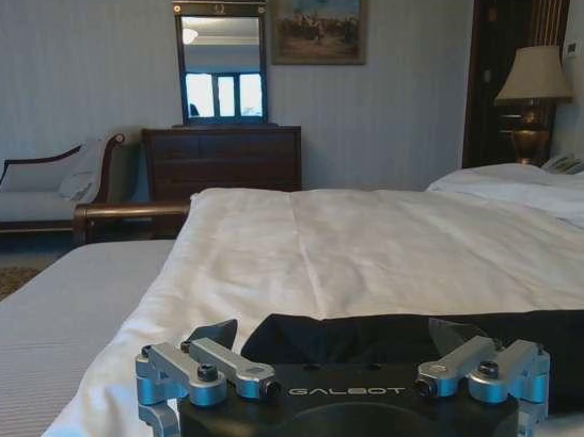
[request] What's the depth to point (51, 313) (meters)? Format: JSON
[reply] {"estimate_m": 1.05}
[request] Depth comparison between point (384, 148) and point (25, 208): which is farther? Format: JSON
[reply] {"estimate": "point (384, 148)"}
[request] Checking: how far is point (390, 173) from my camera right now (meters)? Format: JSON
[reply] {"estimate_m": 3.85}
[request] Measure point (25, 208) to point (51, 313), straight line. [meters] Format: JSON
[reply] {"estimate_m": 2.26}
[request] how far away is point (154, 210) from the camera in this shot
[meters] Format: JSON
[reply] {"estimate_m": 1.77}
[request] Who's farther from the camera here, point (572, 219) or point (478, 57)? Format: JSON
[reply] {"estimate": "point (478, 57)"}
